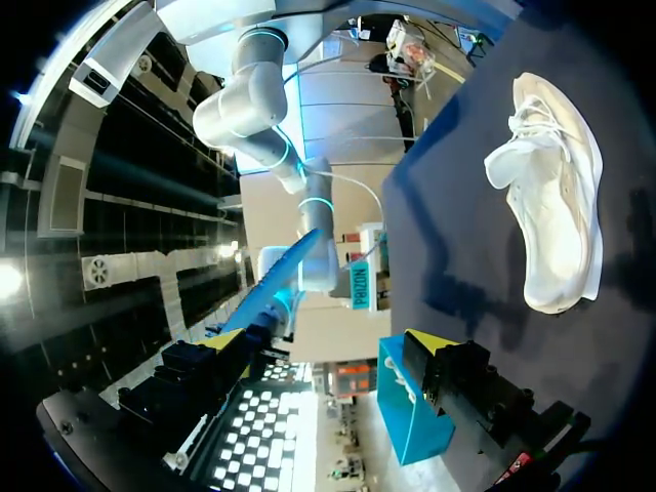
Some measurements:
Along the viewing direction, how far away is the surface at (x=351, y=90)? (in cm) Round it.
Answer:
202 cm
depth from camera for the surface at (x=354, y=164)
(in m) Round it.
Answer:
2.10 m
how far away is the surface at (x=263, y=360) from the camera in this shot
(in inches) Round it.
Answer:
11 in
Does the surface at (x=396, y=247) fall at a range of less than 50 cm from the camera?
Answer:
No
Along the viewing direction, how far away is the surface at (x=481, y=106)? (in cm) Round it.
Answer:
26 cm
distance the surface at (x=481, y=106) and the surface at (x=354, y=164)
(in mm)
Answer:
1946 mm
